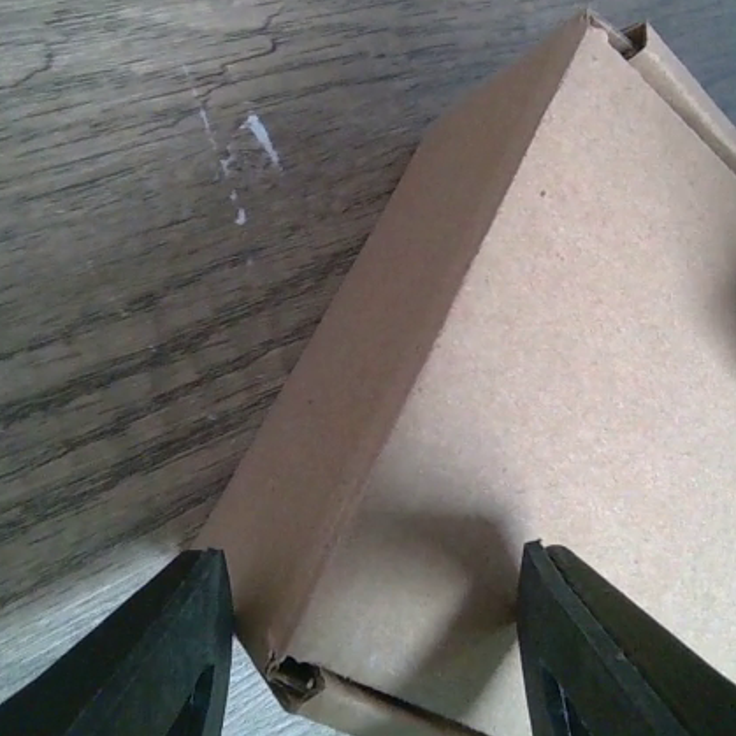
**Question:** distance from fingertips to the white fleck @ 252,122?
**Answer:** 97 mm

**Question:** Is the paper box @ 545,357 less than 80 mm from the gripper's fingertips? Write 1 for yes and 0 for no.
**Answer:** 1

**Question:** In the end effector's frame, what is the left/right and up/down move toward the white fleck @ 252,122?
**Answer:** 25 mm left, then 52 mm up

